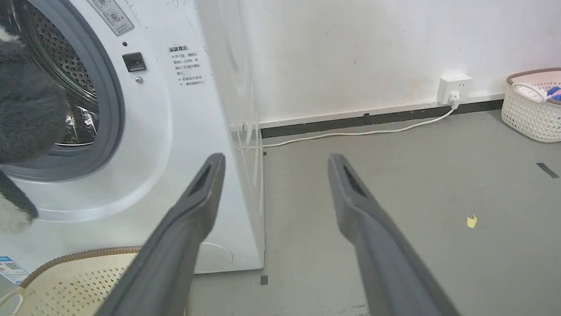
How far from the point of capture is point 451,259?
0.566 meters

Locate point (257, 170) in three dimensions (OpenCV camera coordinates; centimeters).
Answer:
(-5.9, 3.1, 64.2)

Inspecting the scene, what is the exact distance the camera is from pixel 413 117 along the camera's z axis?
958 millimetres

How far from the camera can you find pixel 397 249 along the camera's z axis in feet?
0.232

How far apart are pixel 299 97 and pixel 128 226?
65.8 centimetres

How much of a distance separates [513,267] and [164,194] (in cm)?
69.7

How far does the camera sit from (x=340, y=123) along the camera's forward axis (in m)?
0.963

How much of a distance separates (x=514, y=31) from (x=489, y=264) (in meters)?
0.747

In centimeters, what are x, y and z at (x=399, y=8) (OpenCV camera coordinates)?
(35.3, -44.2, 74.8)

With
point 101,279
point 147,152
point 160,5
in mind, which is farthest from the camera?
point 101,279

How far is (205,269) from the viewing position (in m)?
0.552

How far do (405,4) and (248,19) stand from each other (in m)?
0.467

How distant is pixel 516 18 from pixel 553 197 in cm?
55.4

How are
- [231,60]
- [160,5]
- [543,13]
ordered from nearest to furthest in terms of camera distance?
1. [160,5]
2. [231,60]
3. [543,13]

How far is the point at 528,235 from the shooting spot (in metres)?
0.586

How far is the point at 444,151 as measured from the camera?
825 mm

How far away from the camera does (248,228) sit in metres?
0.470

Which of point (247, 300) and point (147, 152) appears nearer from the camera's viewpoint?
point (147, 152)

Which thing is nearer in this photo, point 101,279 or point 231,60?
point 231,60

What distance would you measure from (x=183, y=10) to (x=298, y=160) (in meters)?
0.663

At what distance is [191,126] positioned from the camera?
0.332 meters

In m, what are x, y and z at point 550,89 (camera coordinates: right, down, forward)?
(0.939, -0.235, 0.877)

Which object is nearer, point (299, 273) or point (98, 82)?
point (98, 82)
